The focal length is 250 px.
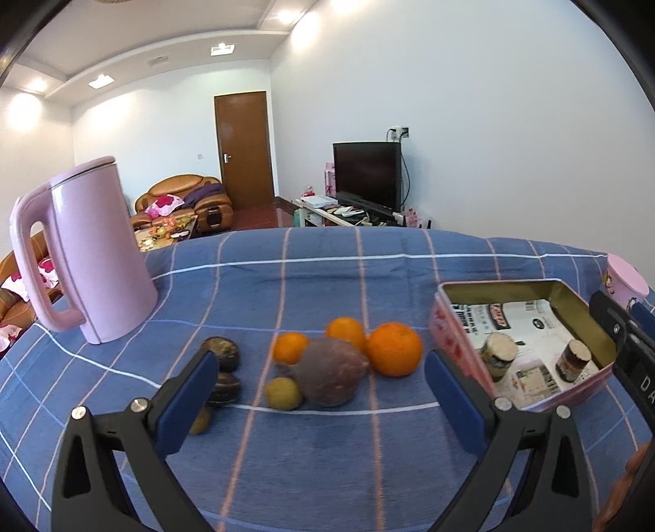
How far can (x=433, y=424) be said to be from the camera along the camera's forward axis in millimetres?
144

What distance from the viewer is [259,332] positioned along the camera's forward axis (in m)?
0.24

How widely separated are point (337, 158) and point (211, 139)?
269.0 centimetres

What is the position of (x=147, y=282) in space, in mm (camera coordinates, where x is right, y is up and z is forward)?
(-239, -4, 287)

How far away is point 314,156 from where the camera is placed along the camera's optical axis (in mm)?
2589

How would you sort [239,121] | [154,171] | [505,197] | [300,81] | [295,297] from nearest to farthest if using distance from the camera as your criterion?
[295,297] < [505,197] < [300,81] < [154,171] < [239,121]

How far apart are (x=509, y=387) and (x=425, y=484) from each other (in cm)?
11.5

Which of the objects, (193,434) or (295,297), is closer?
(193,434)

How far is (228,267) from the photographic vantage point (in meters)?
0.30

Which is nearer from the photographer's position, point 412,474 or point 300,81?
point 412,474

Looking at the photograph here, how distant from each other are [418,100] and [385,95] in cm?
33.0

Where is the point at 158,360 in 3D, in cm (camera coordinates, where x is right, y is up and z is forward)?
(-16.1, -8.1, 20.4)

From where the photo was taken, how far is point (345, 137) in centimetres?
195.4

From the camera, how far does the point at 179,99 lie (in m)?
2.74

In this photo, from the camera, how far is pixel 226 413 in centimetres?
16.2

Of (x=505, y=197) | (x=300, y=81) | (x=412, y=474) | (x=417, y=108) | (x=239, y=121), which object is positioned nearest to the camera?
(x=412, y=474)

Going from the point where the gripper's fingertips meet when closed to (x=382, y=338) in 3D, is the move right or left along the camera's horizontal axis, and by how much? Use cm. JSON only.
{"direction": "right", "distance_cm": 4.8}

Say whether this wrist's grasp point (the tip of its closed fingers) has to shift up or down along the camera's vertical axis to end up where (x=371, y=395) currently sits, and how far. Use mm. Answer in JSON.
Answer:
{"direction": "down", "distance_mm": 53}

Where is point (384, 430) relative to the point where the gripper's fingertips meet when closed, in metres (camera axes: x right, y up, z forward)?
(0.044, -0.069, 0.017)

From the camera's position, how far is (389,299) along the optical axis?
0.873 ft

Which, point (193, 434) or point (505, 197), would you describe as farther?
point (505, 197)

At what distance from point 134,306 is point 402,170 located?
1.64 meters

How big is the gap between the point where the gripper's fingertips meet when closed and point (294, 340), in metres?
0.07

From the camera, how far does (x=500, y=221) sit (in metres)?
0.97

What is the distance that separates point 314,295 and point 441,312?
5.35 inches

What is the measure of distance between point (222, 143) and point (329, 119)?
222.6 cm

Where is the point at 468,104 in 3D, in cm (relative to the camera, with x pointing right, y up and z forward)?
(75.6, 89.7, 87.1)
